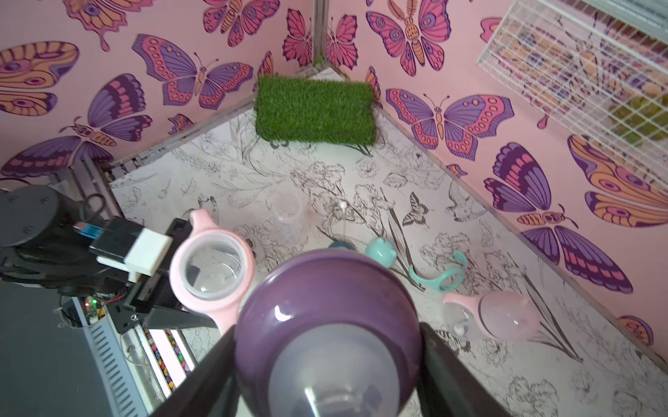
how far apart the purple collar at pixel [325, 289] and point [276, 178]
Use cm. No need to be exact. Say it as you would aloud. Fifty-six centimetres
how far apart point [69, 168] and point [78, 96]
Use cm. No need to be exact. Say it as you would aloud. Nineteen centimetres
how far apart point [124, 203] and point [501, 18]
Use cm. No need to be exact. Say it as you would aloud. Eighty-seven centimetres
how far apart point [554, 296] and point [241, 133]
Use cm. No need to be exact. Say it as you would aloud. Eighty-six centimetres
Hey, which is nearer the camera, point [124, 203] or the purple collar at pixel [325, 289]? The purple collar at pixel [325, 289]
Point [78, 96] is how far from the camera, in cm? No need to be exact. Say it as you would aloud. Forty-nine centimetres
